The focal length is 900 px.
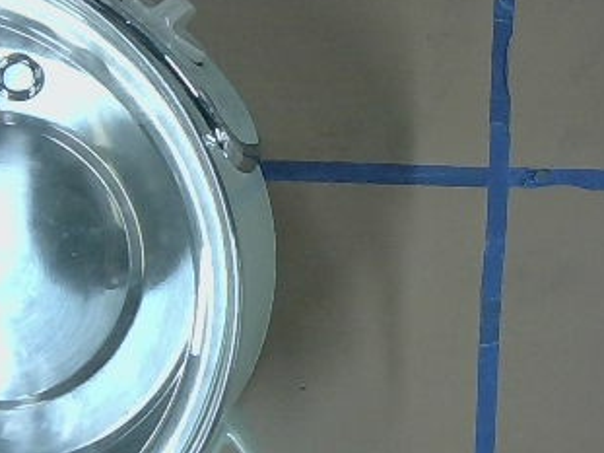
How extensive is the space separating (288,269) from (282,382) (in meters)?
0.057

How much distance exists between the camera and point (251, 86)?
17.24 inches

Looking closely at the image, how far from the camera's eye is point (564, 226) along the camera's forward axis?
439 millimetres

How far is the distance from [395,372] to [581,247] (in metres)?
0.111

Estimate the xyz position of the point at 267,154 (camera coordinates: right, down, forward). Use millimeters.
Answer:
(-17, -35, 441)

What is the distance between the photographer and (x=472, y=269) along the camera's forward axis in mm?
443

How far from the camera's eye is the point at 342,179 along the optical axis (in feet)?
1.446

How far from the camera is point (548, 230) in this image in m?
0.440

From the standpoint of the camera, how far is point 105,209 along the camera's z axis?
1.333 ft

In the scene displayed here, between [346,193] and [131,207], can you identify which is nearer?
[131,207]

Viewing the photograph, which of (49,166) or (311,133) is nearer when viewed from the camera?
(49,166)

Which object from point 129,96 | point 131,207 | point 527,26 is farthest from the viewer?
point 527,26

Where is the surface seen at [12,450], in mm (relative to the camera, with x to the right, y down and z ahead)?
(-127, 98, 406)

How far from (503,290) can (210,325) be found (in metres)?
0.178

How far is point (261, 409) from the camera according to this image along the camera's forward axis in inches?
17.87

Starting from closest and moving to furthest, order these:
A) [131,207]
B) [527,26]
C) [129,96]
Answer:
[129,96], [131,207], [527,26]

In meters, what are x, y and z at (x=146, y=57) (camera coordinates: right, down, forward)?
(-0.054, -0.059, 0.313)

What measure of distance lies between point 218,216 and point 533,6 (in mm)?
209

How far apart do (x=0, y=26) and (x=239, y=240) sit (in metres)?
0.113

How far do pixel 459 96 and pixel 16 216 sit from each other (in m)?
0.215

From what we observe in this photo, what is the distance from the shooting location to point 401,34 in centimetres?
43.3

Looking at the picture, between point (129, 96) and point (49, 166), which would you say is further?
point (49, 166)

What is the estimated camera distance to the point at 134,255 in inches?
16.01
